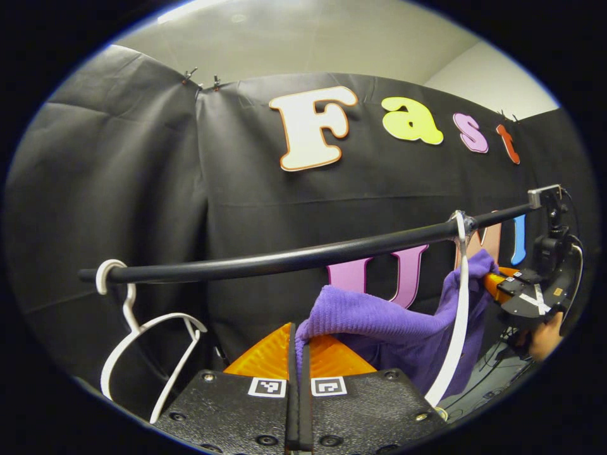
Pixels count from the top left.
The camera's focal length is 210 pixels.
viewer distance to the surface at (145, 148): 32cm.
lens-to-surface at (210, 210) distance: 51cm.
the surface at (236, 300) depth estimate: 46cm.
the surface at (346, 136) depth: 51cm.
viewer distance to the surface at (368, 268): 51cm.
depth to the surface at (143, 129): 31cm.
